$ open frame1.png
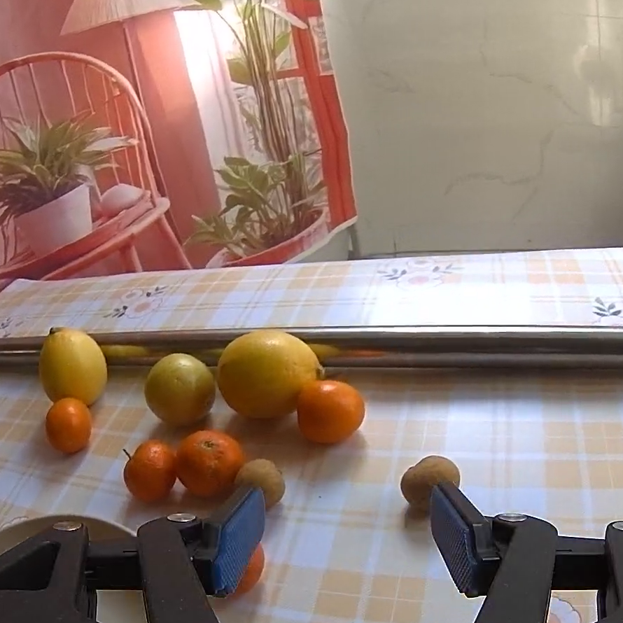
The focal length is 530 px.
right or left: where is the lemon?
left

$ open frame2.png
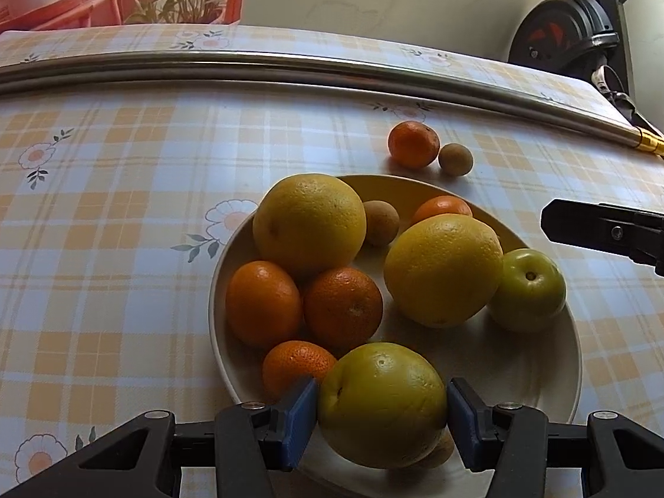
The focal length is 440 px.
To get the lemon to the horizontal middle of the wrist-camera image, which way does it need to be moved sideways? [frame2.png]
left

